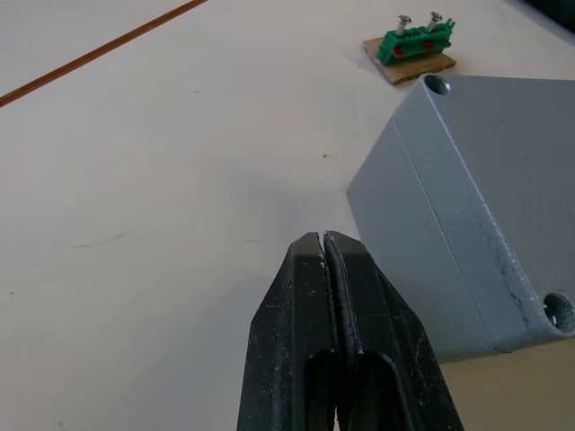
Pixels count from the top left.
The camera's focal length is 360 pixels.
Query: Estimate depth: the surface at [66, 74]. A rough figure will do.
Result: About 14 cm
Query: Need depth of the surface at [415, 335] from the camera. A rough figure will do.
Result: About 7 cm
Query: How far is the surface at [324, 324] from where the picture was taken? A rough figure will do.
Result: About 6 cm
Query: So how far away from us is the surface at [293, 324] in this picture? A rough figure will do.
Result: About 6 cm
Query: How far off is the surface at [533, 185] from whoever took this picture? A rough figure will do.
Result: About 8 cm
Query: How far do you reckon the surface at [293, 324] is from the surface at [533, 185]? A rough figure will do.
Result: About 7 cm
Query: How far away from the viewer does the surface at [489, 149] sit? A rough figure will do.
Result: About 9 cm
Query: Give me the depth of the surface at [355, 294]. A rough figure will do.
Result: About 7 cm
